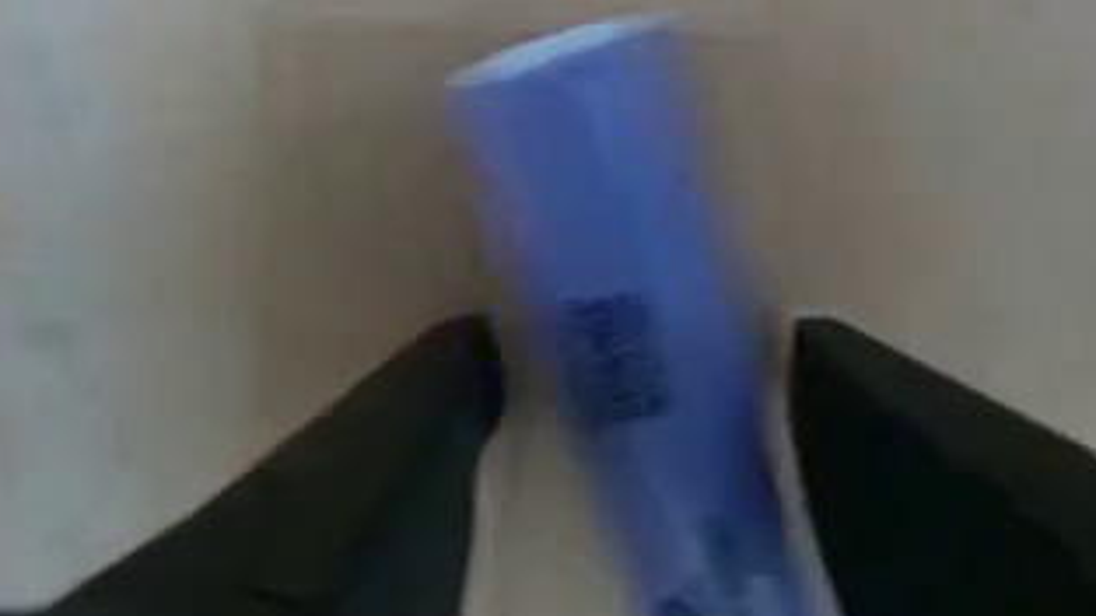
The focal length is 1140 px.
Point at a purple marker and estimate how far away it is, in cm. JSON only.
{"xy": [576, 110], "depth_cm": 9.0}
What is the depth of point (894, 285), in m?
0.095
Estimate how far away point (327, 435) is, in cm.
8.0
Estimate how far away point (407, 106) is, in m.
0.090
